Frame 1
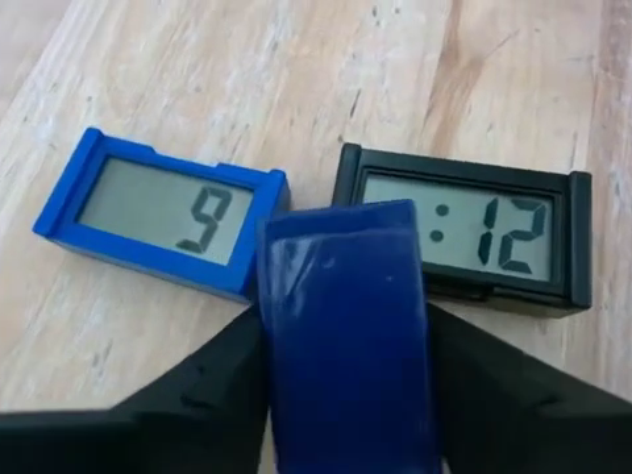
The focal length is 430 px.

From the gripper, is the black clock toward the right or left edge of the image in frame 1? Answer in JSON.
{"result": "right"}
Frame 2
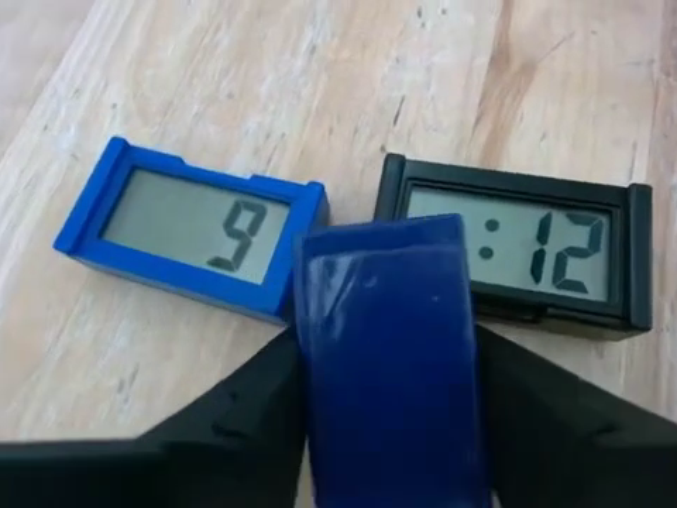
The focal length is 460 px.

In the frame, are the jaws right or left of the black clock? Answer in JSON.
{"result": "left"}
